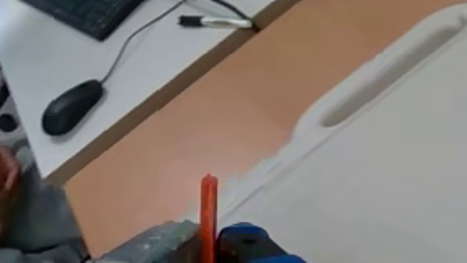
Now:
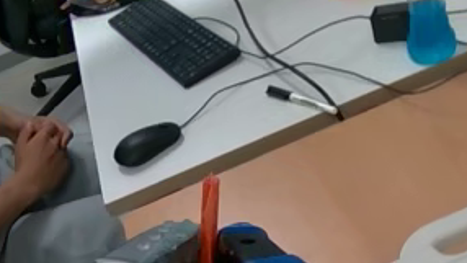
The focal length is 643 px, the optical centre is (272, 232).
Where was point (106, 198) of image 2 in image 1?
[44, 171]
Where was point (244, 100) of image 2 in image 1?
[158, 37]
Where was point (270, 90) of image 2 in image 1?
[182, 20]
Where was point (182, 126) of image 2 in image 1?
[102, 81]
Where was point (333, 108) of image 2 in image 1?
[248, 22]
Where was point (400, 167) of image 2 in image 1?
[322, 63]
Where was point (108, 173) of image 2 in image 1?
[41, 145]
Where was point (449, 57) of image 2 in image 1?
out of view
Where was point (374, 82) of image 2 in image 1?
out of view
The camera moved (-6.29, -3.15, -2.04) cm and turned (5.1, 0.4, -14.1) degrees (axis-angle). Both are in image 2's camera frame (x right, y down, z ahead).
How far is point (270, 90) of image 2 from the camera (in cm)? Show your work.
Match in image 1: (182, 20)
Lens distortion: small
With the camera's turn undone = (182, 20) rotated by (-5.1, -0.4, 14.1) degrees = (226, 66)
Shift in x = 226 − 270 = -44 px
Pixels from centre = 226 − 272 = -46 px
Depth = (focal length × move right − pixels from centre × move ahead) / shift = (643 × (-6.29) − (-46) × (-2.04)) / (-44) = (-4044.47 − 93.84) / (-44) = -4138.31 / (-44) = 94.1 cm
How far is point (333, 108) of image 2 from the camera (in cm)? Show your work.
Match in image 1: (248, 22)
Lens distortion: small
With the camera's turn undone = (248, 22) rotated by (-5.1, -0.4, 14.1) degrees = (288, 83)
Shift in x = 288 − 333 = -45 px
Pixels from centre = 288 − 272 = 16 px
Depth = (focal length × move right − pixels from centre × move ahead) / shift = (643 × (-6.29) − 16 × (-2.04)) / (-45) = (-4044.47 − (-32.64)) / (-45) = -4011.83 / (-45) = 89.2 cm
